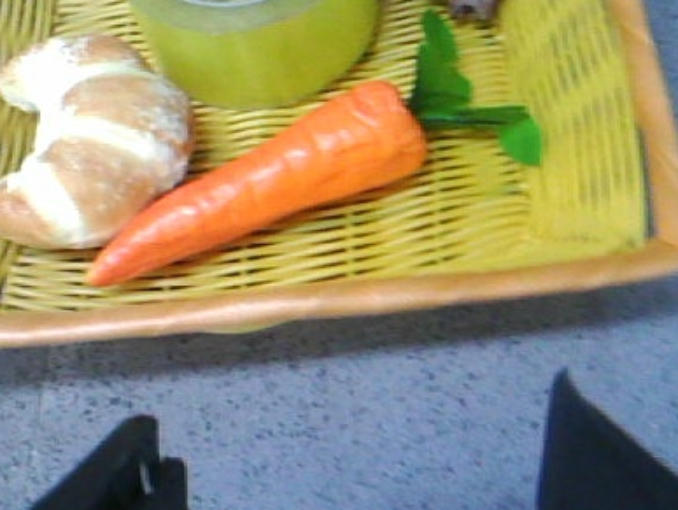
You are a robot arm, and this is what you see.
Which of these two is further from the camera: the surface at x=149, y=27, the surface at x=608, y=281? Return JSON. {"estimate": "surface at x=149, y=27"}
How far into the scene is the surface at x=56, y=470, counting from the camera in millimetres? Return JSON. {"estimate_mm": 324}
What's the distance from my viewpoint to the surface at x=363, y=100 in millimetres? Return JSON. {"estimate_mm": 337}
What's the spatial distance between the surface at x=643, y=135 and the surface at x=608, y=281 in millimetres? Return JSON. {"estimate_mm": 61}
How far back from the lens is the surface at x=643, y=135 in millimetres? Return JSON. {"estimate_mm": 306}
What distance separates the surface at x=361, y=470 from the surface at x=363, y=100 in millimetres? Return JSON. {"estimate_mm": 141}
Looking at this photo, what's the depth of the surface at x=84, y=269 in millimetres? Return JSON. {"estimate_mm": 348}
